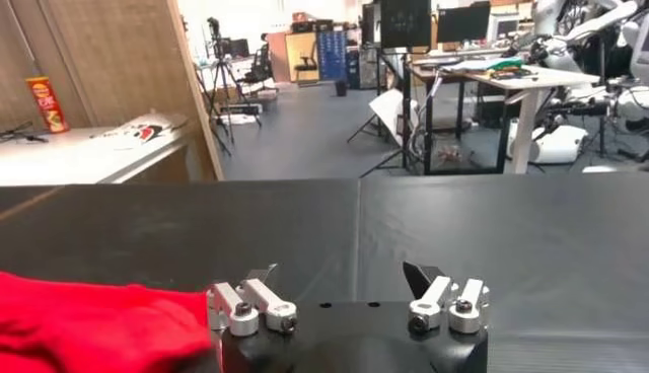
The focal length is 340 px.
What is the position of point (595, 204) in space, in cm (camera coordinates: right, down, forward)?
(38.3, 1.7, 47.1)

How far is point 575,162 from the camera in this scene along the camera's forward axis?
2.419m

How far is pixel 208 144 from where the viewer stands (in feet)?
3.724

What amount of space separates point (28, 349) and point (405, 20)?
2.141 metres

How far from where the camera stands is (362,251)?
16.86 inches

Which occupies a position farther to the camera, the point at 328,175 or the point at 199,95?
the point at 328,175

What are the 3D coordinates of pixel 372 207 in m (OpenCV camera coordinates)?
(0.072, 0.023, 0.528)

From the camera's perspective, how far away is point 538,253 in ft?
1.283

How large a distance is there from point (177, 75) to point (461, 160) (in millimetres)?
2173

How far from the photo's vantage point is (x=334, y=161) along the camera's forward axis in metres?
2.999

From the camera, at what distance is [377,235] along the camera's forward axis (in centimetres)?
45.7

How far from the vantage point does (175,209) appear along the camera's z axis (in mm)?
589

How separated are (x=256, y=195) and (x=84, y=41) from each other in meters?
1.277

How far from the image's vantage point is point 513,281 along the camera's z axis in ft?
1.171

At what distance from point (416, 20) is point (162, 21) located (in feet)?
4.397

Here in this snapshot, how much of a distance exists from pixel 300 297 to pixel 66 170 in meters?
0.845

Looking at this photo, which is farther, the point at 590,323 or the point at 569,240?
the point at 569,240

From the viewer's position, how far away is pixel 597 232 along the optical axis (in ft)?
1.360

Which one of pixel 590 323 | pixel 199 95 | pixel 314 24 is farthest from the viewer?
pixel 314 24

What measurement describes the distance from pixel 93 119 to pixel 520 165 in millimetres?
1969

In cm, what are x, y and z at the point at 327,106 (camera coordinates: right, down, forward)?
(0.1, -127.4, 498.2)

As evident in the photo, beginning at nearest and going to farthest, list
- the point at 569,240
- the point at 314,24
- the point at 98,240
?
the point at 569,240 → the point at 98,240 → the point at 314,24

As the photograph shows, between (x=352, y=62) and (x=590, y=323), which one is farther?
(x=352, y=62)
